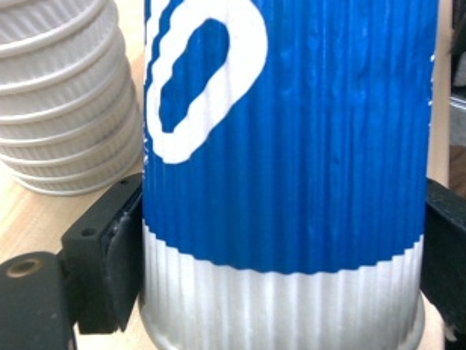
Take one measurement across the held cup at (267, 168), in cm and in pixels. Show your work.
Physical size: about 5.4 cm
Opposite edges: (146, 167), (426, 171)
Size in pixels = sqrt((426 - 146)^2 + (171 - 167)^2) = 280 px
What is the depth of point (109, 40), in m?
0.132
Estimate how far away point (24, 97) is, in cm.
11.7
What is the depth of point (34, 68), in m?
0.110
